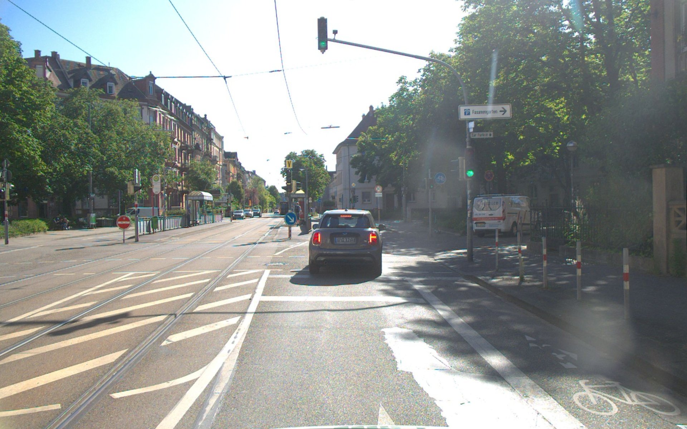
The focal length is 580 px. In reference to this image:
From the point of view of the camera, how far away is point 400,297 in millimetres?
9909

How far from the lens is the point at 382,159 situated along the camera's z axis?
76.5m

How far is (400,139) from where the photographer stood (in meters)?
36.3

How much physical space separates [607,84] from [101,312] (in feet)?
84.6

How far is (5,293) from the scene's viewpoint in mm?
10800

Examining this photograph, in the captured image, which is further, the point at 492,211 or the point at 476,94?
the point at 492,211

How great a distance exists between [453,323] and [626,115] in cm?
660

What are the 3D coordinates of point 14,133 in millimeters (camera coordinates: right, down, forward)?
(-19972, -4410, 34427)

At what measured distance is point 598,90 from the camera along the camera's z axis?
23.4 metres

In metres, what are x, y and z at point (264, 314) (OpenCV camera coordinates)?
(-1.21, 1.42, 8.30)

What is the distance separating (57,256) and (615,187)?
18011mm

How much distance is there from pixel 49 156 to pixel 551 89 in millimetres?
34052

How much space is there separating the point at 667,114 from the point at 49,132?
4135 centimetres

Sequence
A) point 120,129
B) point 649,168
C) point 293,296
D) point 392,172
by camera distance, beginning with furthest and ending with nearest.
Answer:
1. point 392,172
2. point 120,129
3. point 649,168
4. point 293,296

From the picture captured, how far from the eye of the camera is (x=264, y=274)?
13170mm

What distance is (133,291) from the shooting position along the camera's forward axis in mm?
10708

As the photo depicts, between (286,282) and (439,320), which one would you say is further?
(286,282)

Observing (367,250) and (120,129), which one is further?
(120,129)

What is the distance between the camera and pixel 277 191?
28.4 m

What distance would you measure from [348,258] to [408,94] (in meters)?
26.0

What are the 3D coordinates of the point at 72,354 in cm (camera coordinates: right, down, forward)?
(-288, 143, 603)

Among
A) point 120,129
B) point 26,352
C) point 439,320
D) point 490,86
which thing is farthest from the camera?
point 120,129

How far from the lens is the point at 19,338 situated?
267 inches
